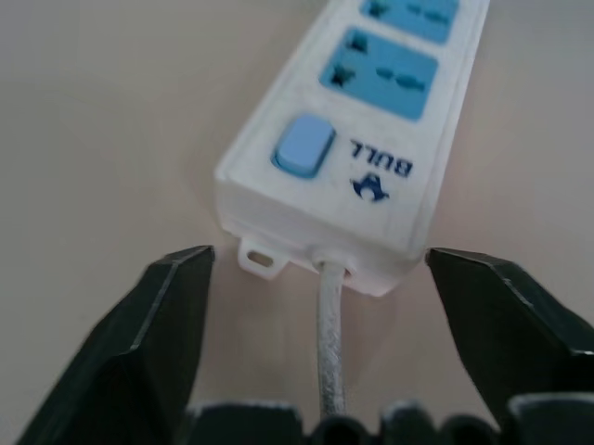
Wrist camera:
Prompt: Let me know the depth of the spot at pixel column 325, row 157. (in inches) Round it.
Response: Roughly 4 in from the viewpoint.

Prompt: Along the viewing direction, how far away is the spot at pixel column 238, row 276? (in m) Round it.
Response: Depth: 0.13 m.

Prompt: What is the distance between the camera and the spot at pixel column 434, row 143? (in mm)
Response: It's 118 mm away.

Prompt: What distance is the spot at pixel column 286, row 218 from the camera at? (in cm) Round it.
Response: Its depth is about 10 cm.

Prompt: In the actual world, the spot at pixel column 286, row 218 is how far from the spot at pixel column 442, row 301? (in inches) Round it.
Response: My estimate is 2 in.

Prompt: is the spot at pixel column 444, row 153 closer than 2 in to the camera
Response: no

